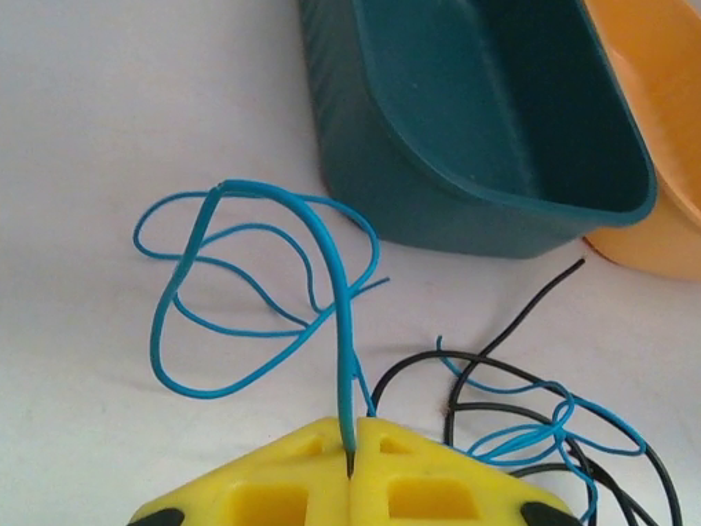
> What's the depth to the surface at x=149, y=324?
183 millimeters.
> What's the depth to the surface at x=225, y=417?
182 millimeters.
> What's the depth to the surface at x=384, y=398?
213 millimeters.
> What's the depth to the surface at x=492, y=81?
345 millimeters.
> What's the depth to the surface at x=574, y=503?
236 millimeters.
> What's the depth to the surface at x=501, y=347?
255 millimeters.
